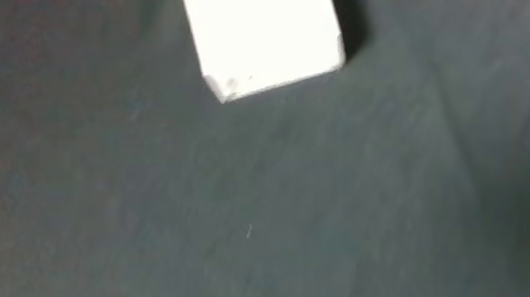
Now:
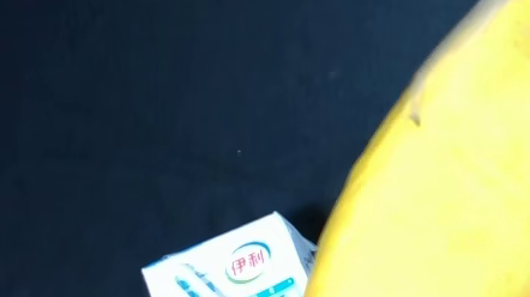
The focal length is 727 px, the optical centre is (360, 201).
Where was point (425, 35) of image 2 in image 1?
out of view
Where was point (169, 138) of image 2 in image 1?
out of view
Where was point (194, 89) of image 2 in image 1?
out of view
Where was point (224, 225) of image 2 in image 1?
out of view
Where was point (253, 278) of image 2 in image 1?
out of view
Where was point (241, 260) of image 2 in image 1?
out of view
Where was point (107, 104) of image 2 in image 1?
out of view
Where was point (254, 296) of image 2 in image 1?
out of view
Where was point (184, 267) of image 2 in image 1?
out of view
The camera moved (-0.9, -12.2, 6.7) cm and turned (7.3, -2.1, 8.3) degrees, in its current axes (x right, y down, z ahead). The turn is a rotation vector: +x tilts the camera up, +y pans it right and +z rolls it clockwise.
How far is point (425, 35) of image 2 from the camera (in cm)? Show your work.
Same point in image 1: out of view, so can't triangulate
Depth ≈ 35.6 cm
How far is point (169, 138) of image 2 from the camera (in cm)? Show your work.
Same point in image 1: out of view, so can't triangulate
Depth ≈ 35.3 cm
